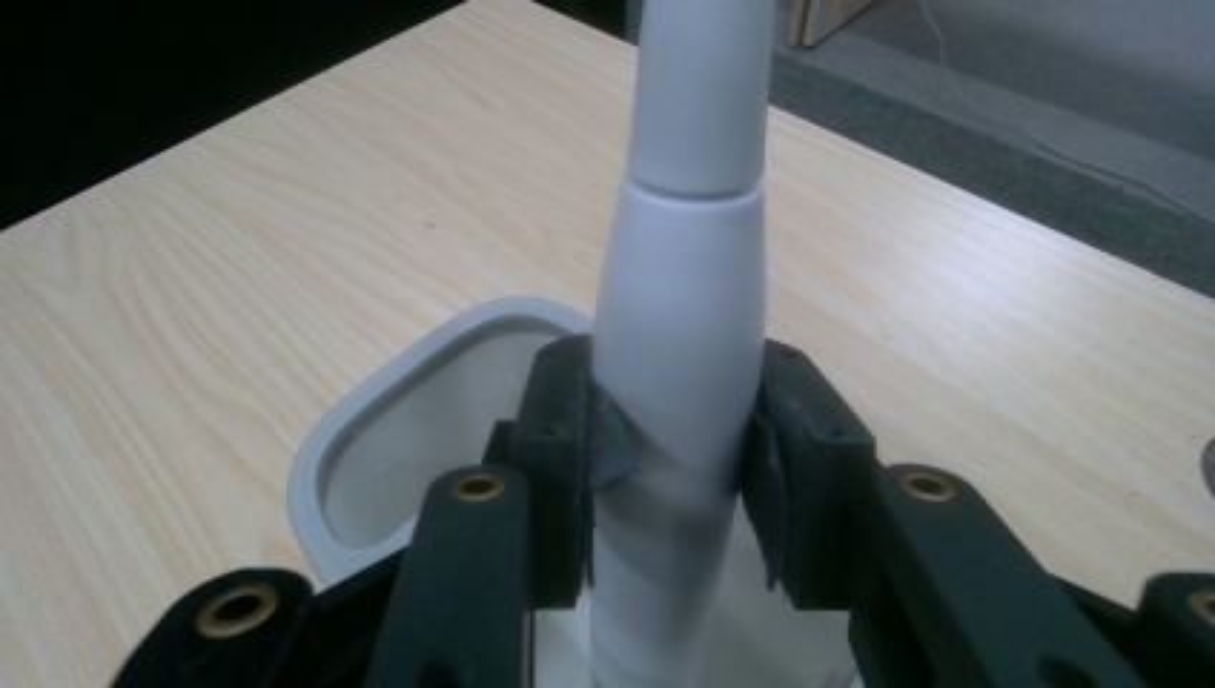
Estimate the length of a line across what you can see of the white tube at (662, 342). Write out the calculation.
Actual span: about 2.3 cm
Edges: (594, 341), (760, 345)
Apparent span = sqrt((760 - 594)^2 + (345 - 341)^2) = 166 px
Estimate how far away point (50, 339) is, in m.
0.30
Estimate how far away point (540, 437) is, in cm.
7.3
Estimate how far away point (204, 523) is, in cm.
24.1
